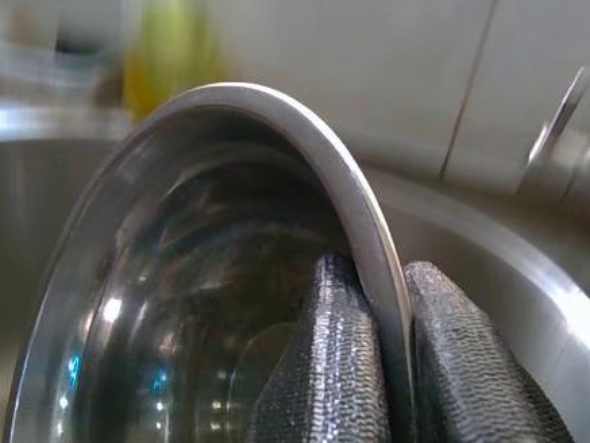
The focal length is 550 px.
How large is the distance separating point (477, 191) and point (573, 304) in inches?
5.07

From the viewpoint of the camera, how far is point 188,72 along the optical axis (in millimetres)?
388

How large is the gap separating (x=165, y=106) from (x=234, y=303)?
62 mm

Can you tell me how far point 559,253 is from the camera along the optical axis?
34.5cm

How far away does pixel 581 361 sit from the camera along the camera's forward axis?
27.6cm

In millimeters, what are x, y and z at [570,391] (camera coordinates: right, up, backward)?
(145, -89, -277)

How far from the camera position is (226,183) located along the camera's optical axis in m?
0.150

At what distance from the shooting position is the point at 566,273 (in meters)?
0.326

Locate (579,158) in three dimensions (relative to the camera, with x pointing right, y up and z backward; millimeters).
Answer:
(156, 34, -289)

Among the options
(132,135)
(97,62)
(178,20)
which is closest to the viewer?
(132,135)

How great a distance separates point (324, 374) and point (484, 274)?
1.014 ft

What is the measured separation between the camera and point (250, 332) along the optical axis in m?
0.164

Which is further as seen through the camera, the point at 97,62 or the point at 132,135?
the point at 97,62

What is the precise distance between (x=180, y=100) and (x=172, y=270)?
61mm

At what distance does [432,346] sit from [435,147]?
14.66 inches

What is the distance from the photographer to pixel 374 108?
1.388 feet

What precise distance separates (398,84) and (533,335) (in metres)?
0.206

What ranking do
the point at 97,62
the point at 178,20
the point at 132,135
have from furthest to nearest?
the point at 97,62, the point at 178,20, the point at 132,135

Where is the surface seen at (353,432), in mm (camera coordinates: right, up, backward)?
(6, -22, -57)

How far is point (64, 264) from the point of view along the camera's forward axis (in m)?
0.173

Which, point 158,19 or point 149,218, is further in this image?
point 158,19

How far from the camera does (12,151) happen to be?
1.271 feet

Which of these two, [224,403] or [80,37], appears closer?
[224,403]
